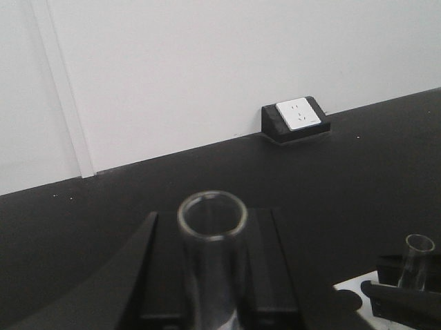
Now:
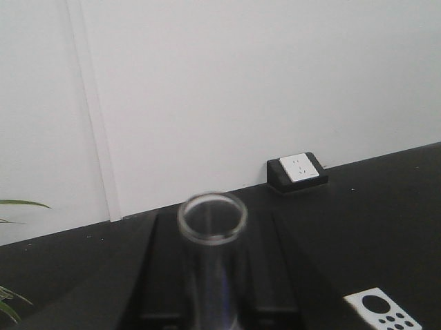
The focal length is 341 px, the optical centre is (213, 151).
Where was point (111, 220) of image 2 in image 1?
[83, 176]
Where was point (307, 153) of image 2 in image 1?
[307, 97]
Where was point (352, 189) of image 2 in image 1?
[358, 137]
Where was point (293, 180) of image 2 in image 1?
[291, 128]
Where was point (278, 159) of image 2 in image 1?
[274, 104]
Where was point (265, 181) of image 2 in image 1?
[259, 130]
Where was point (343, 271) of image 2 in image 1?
[353, 233]
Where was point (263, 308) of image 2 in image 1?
on the gripper
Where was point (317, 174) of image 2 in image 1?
[319, 121]
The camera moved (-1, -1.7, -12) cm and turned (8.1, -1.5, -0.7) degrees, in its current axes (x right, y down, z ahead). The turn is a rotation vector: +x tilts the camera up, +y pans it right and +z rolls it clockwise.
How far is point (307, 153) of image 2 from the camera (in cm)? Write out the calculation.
Same point in image 1: (307, 97)
Lens distortion: small
Corrected for the turn = (307, 97) rotated by (-8.1, 1.5, 0.7) degrees = (316, 147)
Shift in x = 316 - 307 = 9 px, too small to triangulate
Depth ~ 99.4 cm
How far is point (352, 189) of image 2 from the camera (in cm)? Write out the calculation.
Same point in image 1: (358, 137)
Lens distortion: small
Corrected for the turn = (358, 137) rotated by (-8.1, 1.5, 0.7) degrees = (369, 187)
Shift in x = 369 - 352 = 17 px
Pixels from centre = 369 - 213 = 156 px
Depth = (focal length * move right - pixels from centre * move ahead) / shift = (341 * (-1) - 156 * (-12)) / 17 = (-341 - (-1872)) / 17 = 1531 / 17 = 90.1 cm
